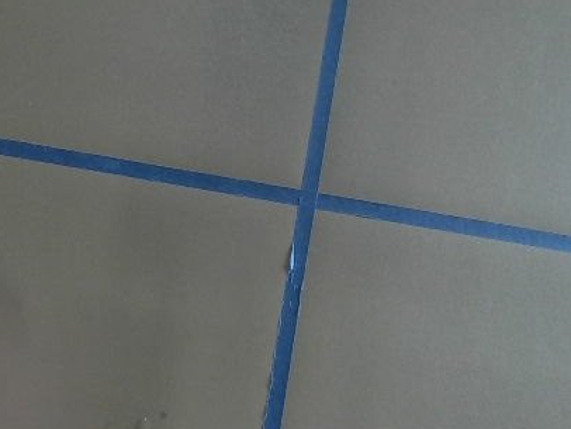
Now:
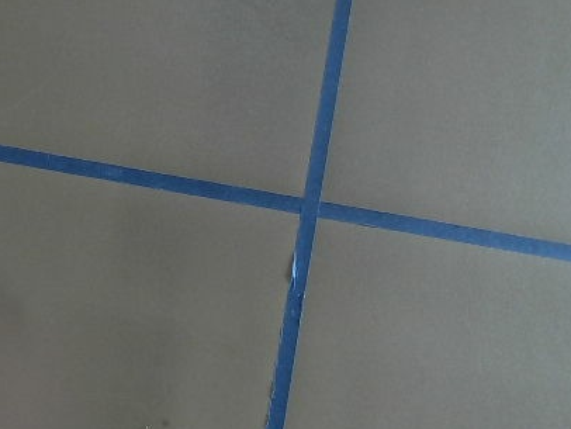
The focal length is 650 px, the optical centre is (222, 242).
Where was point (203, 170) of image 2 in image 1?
[200, 162]
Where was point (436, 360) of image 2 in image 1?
[434, 351]
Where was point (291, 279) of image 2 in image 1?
[289, 271]
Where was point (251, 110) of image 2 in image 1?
[248, 102]
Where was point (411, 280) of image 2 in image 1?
[409, 271]
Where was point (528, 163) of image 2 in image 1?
[526, 154]
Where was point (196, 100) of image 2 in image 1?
[193, 92]
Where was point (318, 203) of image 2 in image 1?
[316, 194]
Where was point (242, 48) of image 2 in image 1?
[239, 40]
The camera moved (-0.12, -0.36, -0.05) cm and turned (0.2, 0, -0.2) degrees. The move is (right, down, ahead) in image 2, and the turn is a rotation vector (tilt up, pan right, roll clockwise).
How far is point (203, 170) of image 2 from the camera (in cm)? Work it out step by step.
Match in image 1: (200, 162)
Lens distortion: small
Without the rotation = (200, 162) rotated by (-0.2, 0, 0.2) degrees = (200, 164)
Shift in y = 164 - 170 = -6 px, too small to triangulate
Depth: about 39.8 cm
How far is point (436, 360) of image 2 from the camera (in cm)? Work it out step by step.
Match in image 1: (434, 351)
Lens distortion: small
Without the rotation = (434, 351) rotated by (-0.2, 0, 0.2) degrees = (434, 354)
Shift in y = 354 - 360 = -6 px, too small to triangulate
Depth: about 38.6 cm
